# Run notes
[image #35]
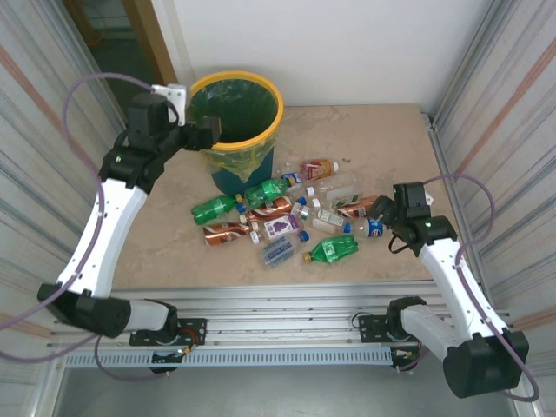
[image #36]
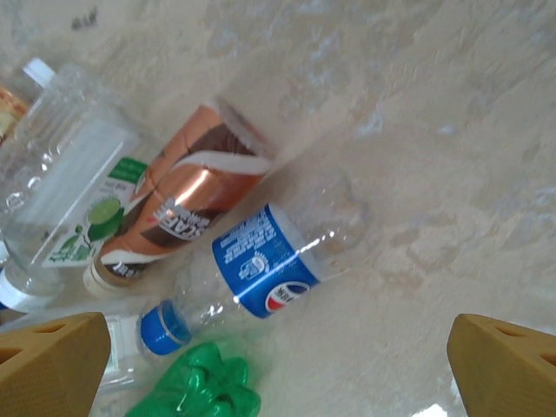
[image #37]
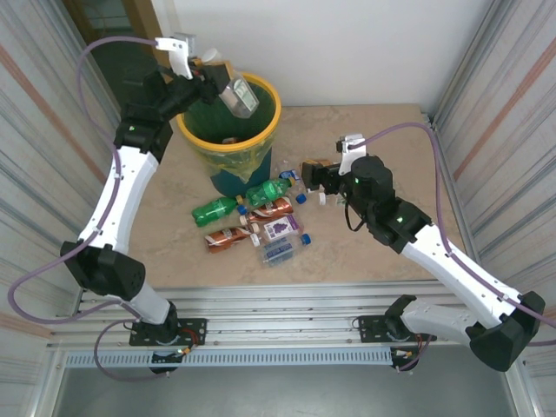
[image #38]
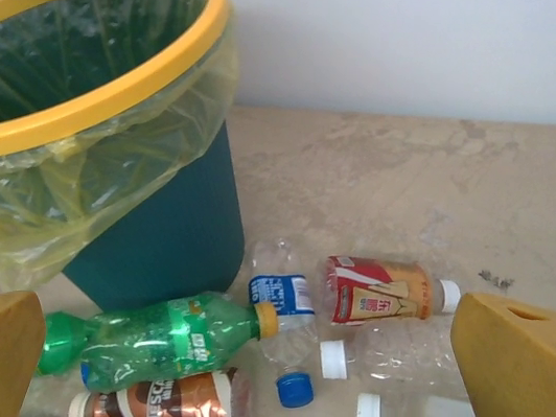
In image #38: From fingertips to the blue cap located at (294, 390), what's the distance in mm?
roughly 306 mm
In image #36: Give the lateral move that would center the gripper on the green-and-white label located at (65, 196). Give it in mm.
134 mm to the left
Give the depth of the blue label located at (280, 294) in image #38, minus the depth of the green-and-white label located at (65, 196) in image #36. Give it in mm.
189 mm
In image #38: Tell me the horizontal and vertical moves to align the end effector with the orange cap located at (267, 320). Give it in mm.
18 mm to the right and 207 mm down
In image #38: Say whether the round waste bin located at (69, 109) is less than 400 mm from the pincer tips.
yes
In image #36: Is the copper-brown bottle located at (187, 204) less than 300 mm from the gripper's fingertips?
yes
